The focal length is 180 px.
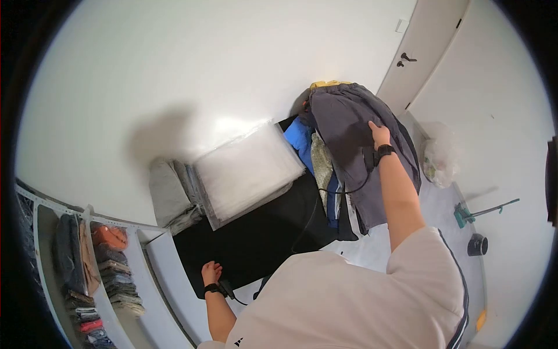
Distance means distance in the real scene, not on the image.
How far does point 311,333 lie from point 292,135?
29.86 inches

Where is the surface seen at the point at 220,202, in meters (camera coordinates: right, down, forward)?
(-0.282, 0.088, 0.705)

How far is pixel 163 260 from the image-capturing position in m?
1.061

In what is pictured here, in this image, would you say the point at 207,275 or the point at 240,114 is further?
the point at 240,114

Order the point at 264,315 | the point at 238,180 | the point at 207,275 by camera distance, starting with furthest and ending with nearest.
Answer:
the point at 238,180 > the point at 207,275 > the point at 264,315

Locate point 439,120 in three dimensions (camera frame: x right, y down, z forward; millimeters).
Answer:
(1647, -660, 1333)

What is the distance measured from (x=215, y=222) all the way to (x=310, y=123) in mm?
604

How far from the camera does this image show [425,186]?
1.565 m

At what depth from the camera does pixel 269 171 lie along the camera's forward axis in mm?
748

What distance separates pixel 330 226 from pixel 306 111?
1.741 feet

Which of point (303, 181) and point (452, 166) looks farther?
point (452, 166)

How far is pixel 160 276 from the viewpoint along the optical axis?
1.051m

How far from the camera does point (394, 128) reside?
541 millimetres

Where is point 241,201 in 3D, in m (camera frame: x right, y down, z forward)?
(-0.191, 0.083, 0.706)

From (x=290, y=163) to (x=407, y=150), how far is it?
49.0cm

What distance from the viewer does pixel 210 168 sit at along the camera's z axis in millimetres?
764

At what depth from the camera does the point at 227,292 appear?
47.3 cm

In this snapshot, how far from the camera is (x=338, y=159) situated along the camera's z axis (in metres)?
0.634

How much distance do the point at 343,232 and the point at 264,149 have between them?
49.8 cm

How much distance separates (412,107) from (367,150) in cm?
190.4

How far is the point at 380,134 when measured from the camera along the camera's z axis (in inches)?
19.30

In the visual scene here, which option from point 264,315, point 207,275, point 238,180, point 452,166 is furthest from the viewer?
point 452,166
